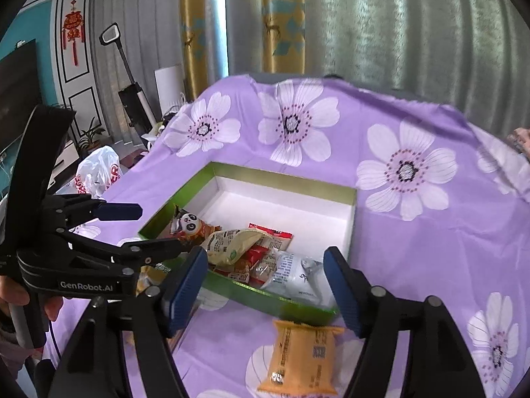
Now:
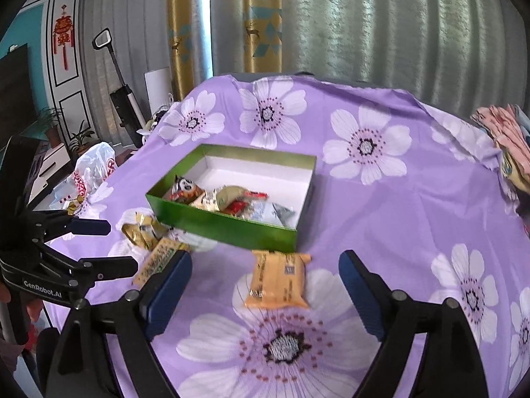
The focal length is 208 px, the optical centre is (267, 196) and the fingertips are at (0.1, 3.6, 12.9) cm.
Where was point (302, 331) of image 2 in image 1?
out of view
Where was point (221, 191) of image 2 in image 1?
[233, 239]
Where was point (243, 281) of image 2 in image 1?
[260, 355]
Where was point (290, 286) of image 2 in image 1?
[318, 373]
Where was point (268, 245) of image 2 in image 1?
[293, 314]
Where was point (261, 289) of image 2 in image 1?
[283, 374]
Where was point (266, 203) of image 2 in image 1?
[292, 257]
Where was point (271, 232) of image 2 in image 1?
[300, 309]
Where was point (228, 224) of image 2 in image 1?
[242, 289]
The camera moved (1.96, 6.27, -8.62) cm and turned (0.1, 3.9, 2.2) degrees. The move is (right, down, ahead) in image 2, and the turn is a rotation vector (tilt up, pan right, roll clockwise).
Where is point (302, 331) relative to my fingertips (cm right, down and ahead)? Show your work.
In image 1: out of view, so can't triangulate
Depth by eye ≈ 20.8 cm
Right of the camera ≈ 4.1 cm
Down from the camera ≈ 16.1 cm
Offset = (right, down, depth) - fingertips = (4.1, 16.1, 20.8) - (0.1, 3.6, 12.9) = (4.0, 12.5, 7.9) cm
Between the fingers? no
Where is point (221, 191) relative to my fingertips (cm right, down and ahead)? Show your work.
In image 1: (233, 239)
Lens distortion: small
With the camera's turn undone = (233, 239) rotated by (-0.1, -3.9, -2.2) degrees = (220, 242)
Shift in y = 242 - 191 = 51 px
Pixels from centre = 242 - 196 = 46 px
Depth = (focal length · move down - pixels from centre · move ahead) / shift = (208 · 6.27 - 46 · (-8.62)) / 51 = (1304.16 - (-396.52)) / 51 = 1700.68 / 51 = 33.3 cm
Right of the camera ≈ -7.6 cm
Down from the camera ≈ -0.8 cm
Offset = (right, down, depth) - fingertips = (-7.6, -0.8, 33.3) - (0.1, 3.6, 12.9) = (-7.7, -4.4, 20.4) cm
Between the fingers? no
